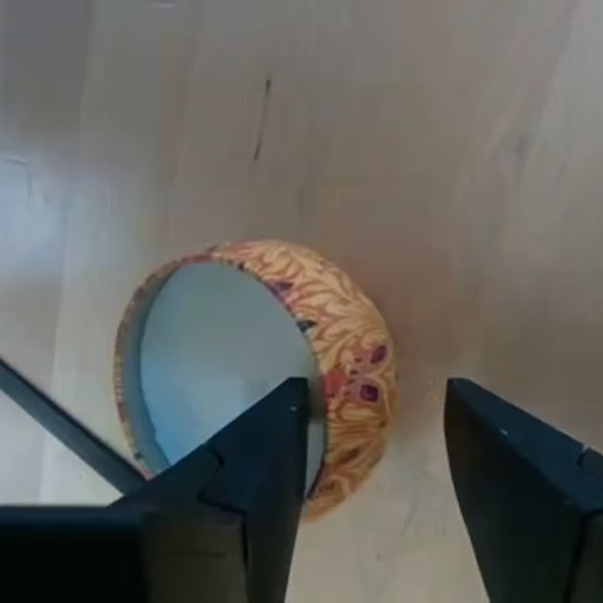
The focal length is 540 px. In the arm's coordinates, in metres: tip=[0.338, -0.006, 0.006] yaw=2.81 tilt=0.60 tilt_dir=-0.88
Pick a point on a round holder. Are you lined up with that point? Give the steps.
Round holder: at (262, 372)
Going straight down, the gripper lands at: (375, 401)
Gap right in the image ≈ -0.021 m
Gap up in the image ≈ 0.005 m
Image right, in the arm's axes = (cos(yaw), sin(yaw)) = (cos(2.81), sin(2.81)) = (-0.946, 0.326)
Image up, in the arm's axes = (-sin(yaw), cos(yaw)) = (-0.326, -0.946)
Move = gap right · image right + gap up · image up = -0.021 · (-0.946, 0.326) + 0.005 · (-0.326, -0.946) = (0.018, -0.012) m
Goal = tip + move = (0.338, -0.006) + (0.018, -0.012) = (0.356, -0.018) m
Length of the move = √(0.018² + (-0.012)²) = 0.022 m
Lined up (within 0.02 m)? 0.022 ≥ 0.02, so no
